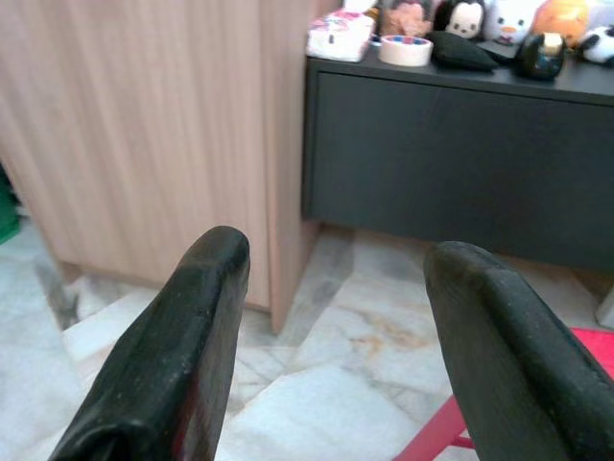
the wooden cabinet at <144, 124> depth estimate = 25 in.
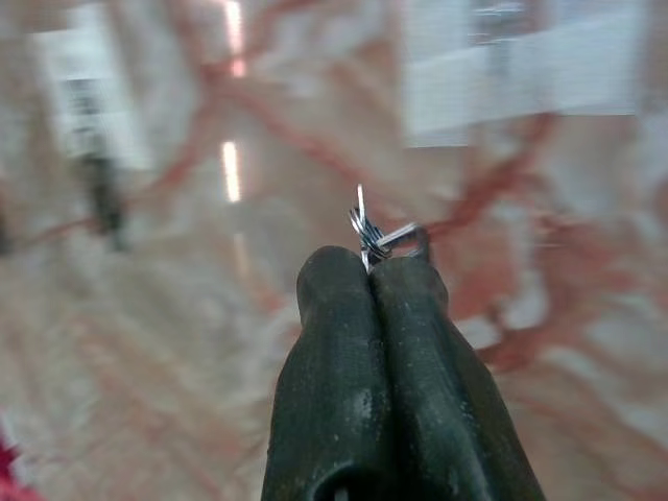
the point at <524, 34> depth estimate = 7 in.
